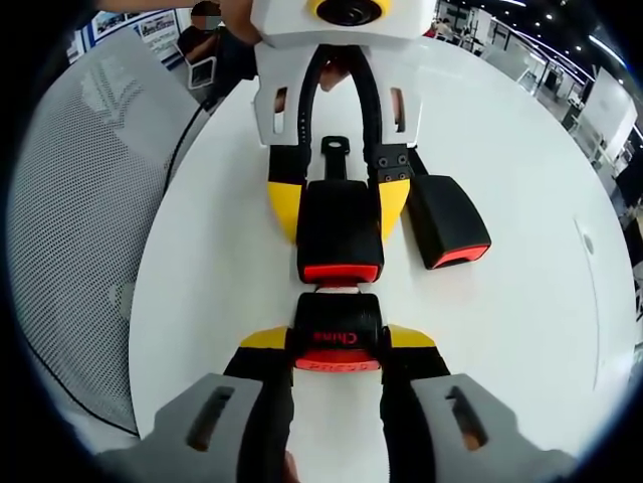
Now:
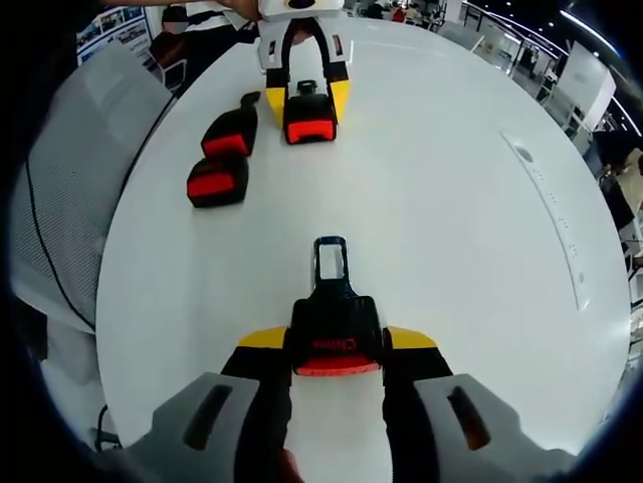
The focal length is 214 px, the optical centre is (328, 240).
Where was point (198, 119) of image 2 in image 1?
[246, 155]
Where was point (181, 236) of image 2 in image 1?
hidden
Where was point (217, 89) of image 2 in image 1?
hidden
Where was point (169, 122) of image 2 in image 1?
[199, 146]
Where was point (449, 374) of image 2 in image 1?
on the gripper
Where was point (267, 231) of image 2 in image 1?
hidden
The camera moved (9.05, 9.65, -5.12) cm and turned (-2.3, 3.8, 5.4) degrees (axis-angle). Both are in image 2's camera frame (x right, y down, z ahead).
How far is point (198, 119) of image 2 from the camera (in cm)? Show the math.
Same point in image 1: (246, 155)
Lens distortion: too large to triangulate
Depth by eye: about 24.3 cm
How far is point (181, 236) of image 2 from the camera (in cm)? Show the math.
Same point in image 1: hidden, so can't triangulate
Depth by eye: about 15.8 cm
